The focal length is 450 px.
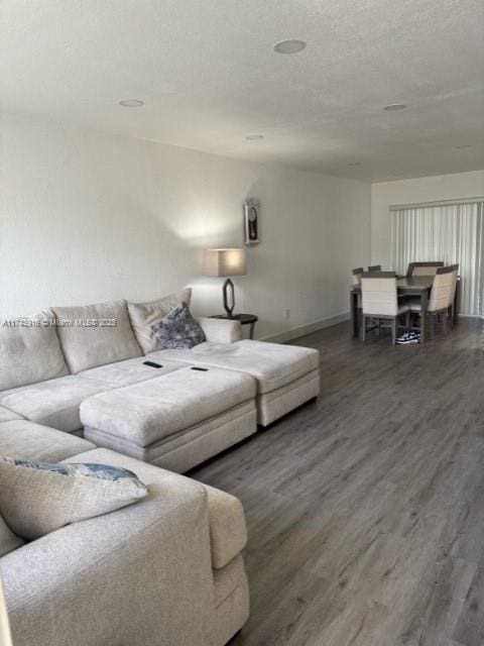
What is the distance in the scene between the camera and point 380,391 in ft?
13.8

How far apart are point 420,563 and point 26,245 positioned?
3.34m

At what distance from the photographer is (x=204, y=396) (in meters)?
2.84

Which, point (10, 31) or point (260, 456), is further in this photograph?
point (260, 456)

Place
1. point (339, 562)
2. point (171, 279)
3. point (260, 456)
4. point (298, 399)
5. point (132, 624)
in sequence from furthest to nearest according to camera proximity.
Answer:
point (171, 279), point (298, 399), point (260, 456), point (339, 562), point (132, 624)

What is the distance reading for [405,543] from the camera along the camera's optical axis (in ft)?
6.81

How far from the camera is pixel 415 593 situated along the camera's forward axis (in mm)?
1786

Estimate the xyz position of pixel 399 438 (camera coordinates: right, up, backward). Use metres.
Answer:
(1.12, -0.82, -3.19)

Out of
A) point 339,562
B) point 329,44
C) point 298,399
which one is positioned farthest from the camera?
point 298,399

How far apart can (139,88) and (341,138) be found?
2.41 meters

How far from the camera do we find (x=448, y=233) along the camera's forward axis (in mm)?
7734

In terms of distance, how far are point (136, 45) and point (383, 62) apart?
1438mm

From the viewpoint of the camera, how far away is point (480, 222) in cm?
739

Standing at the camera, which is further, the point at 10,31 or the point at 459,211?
the point at 459,211

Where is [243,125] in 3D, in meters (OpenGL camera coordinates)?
(0.01, 1.73, -3.95)

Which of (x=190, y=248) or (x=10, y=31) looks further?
(x=190, y=248)

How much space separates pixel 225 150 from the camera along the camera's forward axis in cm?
498

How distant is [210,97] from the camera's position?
3.17 meters

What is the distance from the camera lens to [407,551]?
2.02 metres

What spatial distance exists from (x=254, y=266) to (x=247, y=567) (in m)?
4.25

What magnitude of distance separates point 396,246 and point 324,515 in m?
6.92

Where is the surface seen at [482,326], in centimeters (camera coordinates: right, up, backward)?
(366, -5, -686)

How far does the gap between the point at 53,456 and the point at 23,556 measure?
34.6 inches
